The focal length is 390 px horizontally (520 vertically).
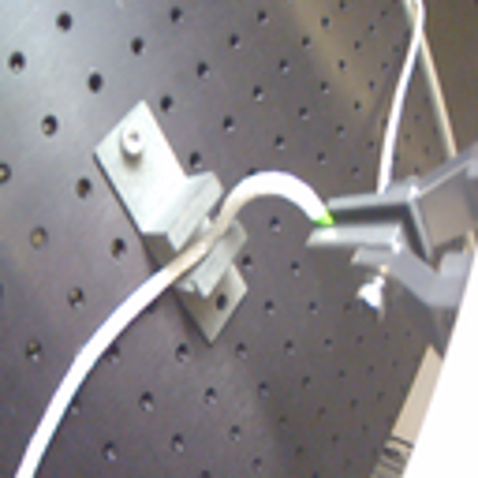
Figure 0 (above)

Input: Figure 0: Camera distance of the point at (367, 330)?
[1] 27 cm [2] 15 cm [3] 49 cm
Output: 1
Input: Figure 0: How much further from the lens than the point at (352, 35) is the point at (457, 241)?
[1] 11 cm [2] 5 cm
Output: 1
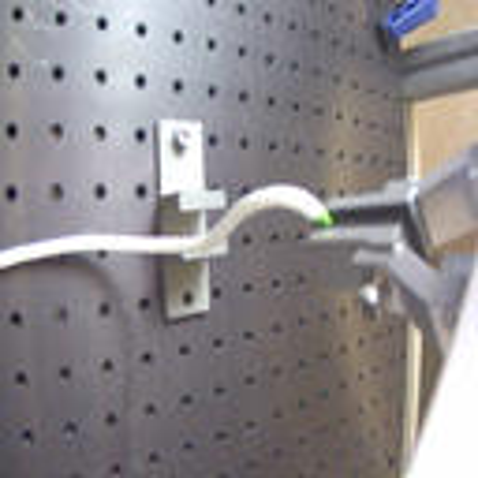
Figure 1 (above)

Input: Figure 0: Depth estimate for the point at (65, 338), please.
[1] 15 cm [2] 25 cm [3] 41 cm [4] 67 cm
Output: 1
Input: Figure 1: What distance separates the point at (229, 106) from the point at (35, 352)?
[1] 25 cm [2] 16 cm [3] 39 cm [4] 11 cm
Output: 2
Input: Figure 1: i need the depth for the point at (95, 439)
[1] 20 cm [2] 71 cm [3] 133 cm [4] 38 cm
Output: 1
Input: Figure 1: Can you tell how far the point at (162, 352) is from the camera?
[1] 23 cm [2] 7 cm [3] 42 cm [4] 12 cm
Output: 1
